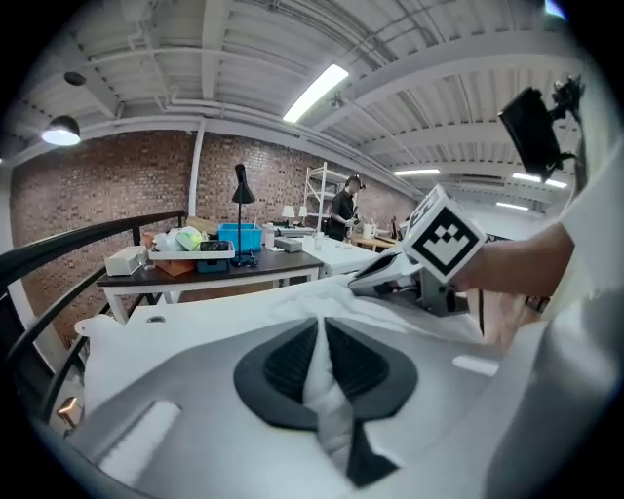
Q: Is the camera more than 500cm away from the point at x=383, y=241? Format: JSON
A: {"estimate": false}
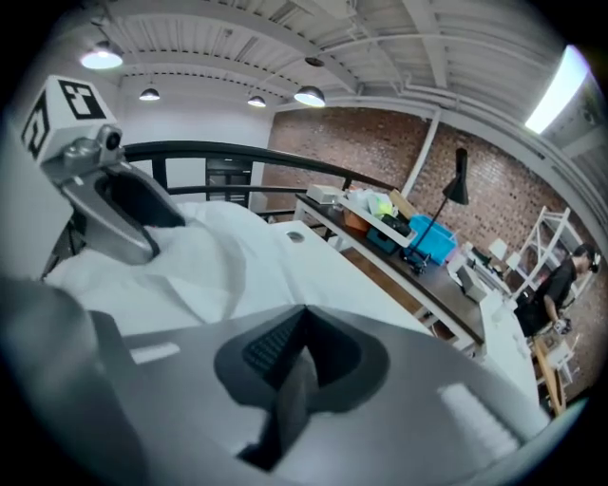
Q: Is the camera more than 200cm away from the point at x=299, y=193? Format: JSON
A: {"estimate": false}
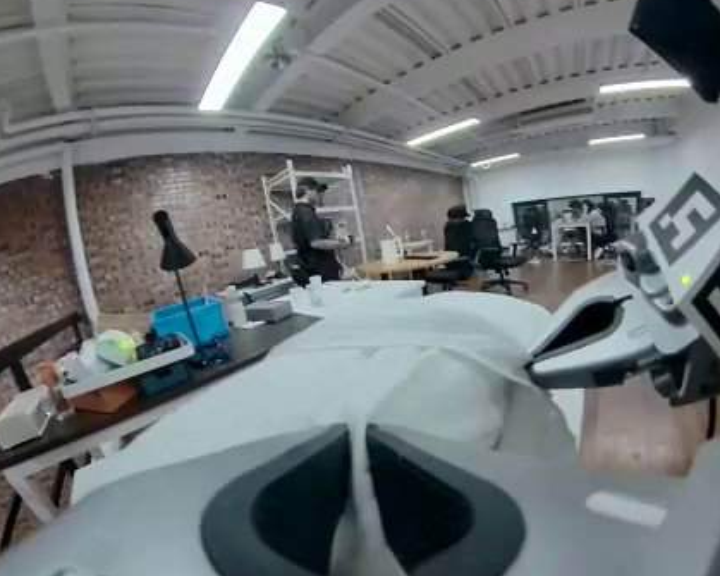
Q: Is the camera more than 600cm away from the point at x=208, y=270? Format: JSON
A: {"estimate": false}
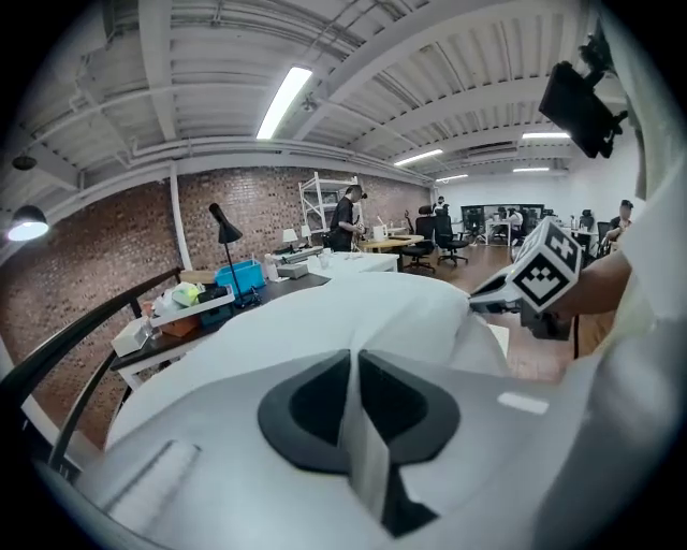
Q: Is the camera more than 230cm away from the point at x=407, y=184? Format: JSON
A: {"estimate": true}
